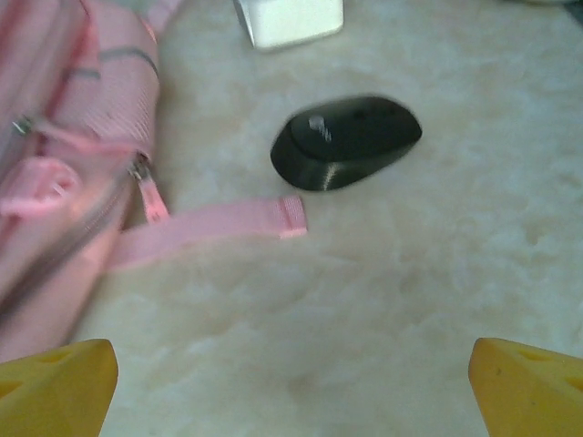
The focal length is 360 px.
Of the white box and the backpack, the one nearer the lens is the backpack.
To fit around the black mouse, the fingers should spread 5.4 cm.
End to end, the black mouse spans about 9.4 cm.
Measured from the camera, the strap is 21.8 cm away.
